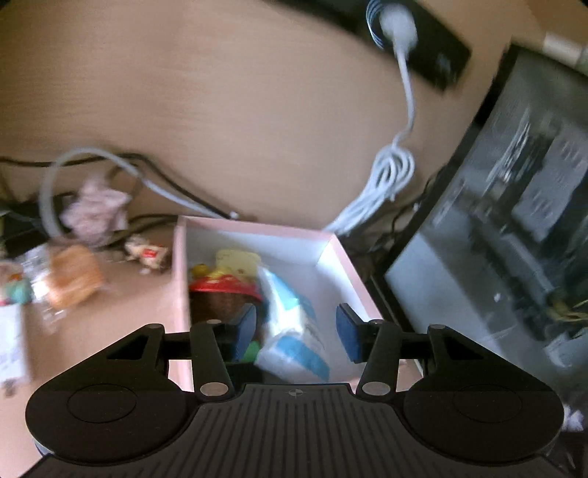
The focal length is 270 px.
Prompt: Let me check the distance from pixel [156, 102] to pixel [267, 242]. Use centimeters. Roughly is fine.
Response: Straight line: 21 cm.

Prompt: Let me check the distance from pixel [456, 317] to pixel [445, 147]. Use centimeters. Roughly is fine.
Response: Straight line: 26 cm.

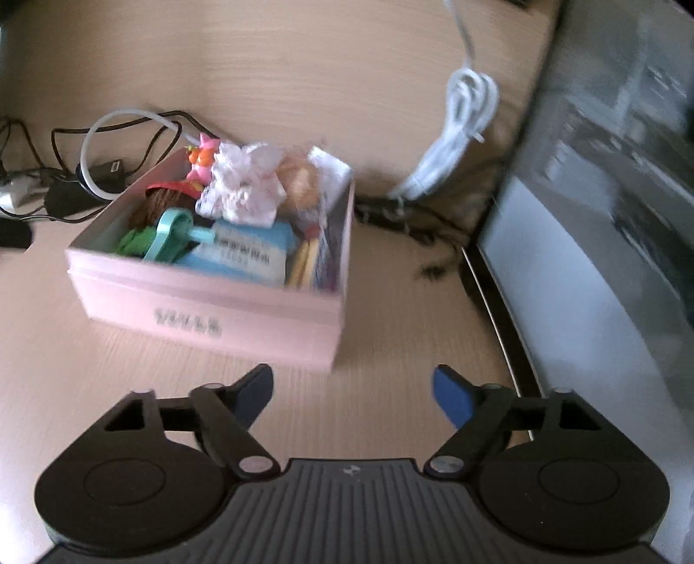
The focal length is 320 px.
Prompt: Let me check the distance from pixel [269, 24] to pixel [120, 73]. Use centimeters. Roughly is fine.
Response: Straight line: 19 cm.

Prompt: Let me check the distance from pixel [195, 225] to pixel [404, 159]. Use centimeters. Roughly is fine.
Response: Straight line: 23 cm.

